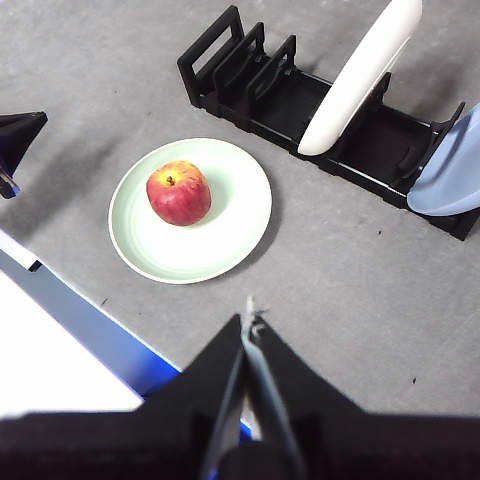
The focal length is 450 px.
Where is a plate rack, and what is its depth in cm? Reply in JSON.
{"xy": [260, 84], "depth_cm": 57.7}
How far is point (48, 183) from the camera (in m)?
0.616
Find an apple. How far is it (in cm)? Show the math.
Position in the image: (178, 193)
Edge pixels: (161, 166), (198, 221)
Span in the image = √((198 − 161)² + (221 − 166)²) = 66 px
Real span ≈ 7.5 cm
Distance from the camera = focal length × real span / span in the image = 450 × 7.5 / 66 = 51.1 cm
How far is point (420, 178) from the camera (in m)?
0.521
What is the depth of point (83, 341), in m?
0.516
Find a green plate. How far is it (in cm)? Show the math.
Position in the image: (229, 215)
Edge pixels: (115, 248), (265, 173)
Span in the image = √((265 − 115)² + (248 − 173)²) = 168 px
Real span ≈ 20.1 cm
Distance from the camera = focal length × real span / span in the image = 450 × 20.1 / 168 = 53.8 cm
